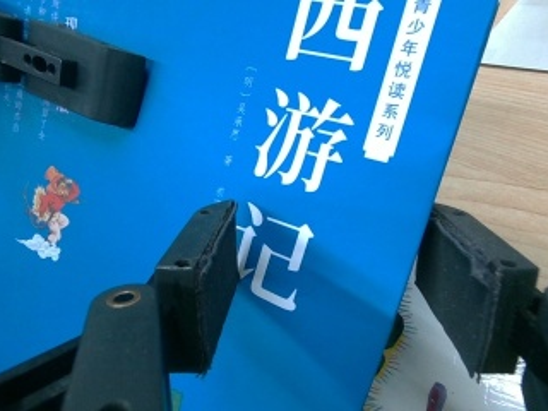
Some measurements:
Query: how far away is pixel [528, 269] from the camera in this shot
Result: Pixel [528, 269] sits 6.5 cm from the camera.
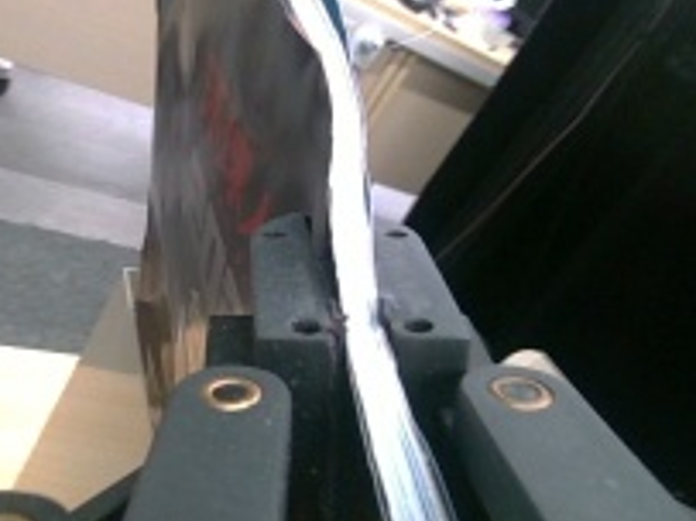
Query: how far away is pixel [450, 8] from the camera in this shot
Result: Pixel [450, 8] sits 203.1 cm from the camera.
